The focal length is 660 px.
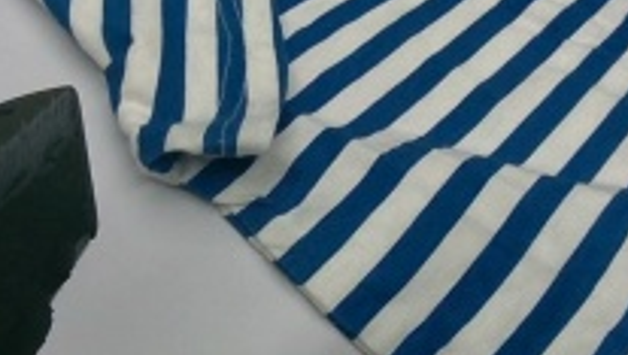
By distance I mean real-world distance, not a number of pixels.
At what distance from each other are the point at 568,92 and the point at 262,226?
11.8cm

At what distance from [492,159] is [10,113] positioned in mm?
144

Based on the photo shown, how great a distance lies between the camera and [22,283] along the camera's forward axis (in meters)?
0.078

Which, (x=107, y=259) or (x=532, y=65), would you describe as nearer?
(x=107, y=259)

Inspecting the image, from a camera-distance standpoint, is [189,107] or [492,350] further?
[189,107]

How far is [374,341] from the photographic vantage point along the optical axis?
165mm

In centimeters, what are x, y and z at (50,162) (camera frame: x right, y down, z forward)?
(-3.4, -0.2, 8.5)

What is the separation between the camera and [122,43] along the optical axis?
0.650ft

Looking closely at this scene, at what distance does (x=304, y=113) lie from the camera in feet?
0.668

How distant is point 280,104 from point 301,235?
4.0 cm

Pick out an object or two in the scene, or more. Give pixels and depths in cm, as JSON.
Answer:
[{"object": "romper", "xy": [541, 80], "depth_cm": 22.4}]

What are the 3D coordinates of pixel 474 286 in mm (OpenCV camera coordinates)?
(42, 28, 171)

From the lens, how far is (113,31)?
201 millimetres

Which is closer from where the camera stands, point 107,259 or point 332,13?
point 107,259

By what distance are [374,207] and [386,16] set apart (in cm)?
8.5

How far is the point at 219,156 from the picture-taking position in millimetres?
173

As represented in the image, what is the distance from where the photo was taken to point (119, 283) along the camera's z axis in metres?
0.168

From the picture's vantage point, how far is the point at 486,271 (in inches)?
6.79
